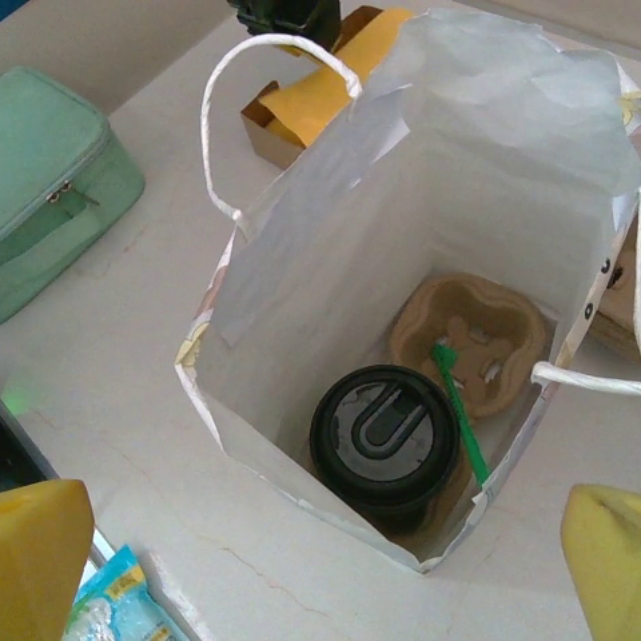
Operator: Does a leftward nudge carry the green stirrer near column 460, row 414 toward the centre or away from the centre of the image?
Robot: toward the centre
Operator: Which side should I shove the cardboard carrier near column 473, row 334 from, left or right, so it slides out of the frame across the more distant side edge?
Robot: right
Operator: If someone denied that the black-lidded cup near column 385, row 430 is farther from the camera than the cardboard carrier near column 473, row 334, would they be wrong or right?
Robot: right
